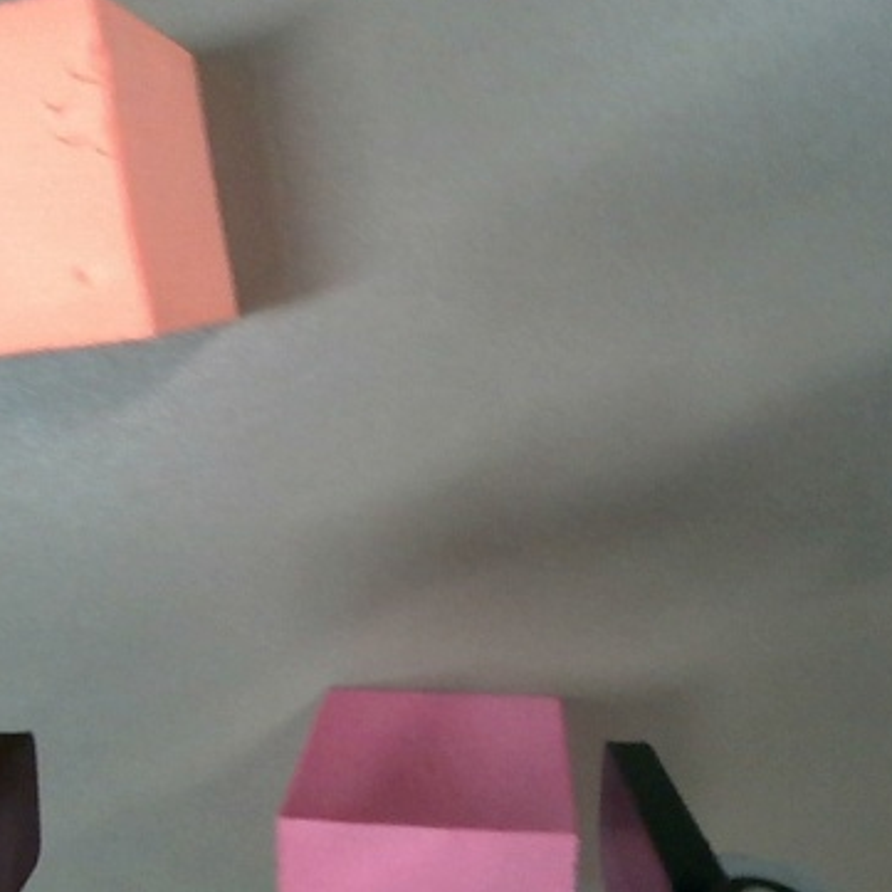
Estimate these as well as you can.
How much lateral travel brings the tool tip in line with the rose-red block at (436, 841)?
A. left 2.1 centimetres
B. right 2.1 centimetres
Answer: B
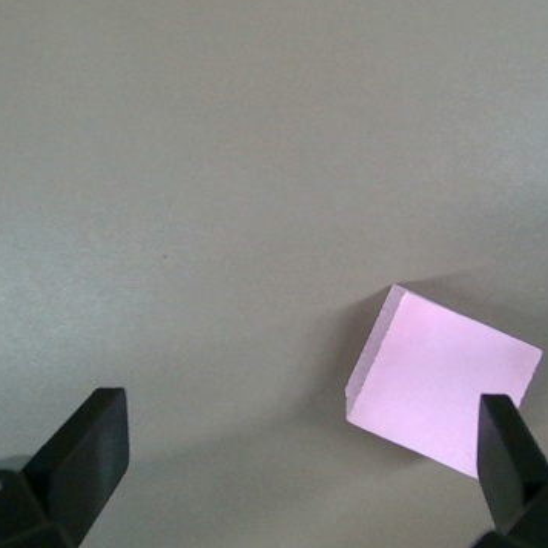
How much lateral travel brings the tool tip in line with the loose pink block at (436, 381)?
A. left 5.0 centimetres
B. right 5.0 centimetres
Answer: B
